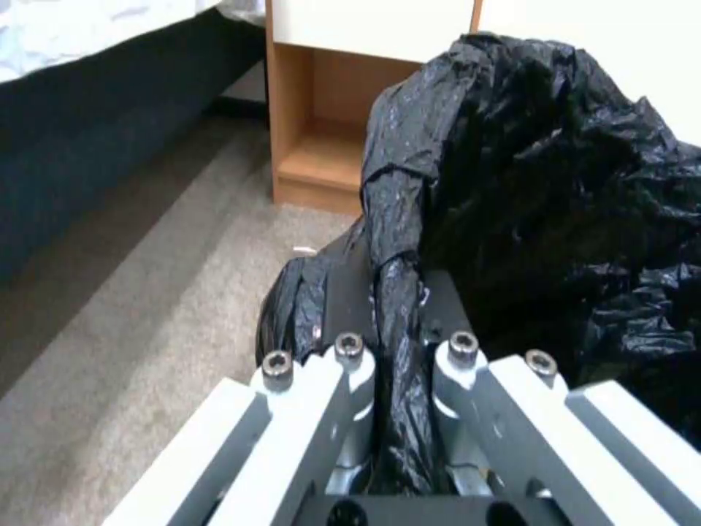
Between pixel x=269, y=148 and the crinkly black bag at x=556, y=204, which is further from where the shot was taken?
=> The more distant is pixel x=269, y=148.
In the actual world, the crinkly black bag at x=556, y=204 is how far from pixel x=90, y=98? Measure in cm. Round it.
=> They're about 52 cm apart.
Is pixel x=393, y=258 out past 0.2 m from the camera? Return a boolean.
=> False
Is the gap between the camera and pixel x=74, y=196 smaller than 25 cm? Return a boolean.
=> False
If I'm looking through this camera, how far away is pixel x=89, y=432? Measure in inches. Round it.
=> I'd estimate 18 in.
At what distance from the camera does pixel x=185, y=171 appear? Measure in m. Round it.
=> About 0.94 m from the camera.
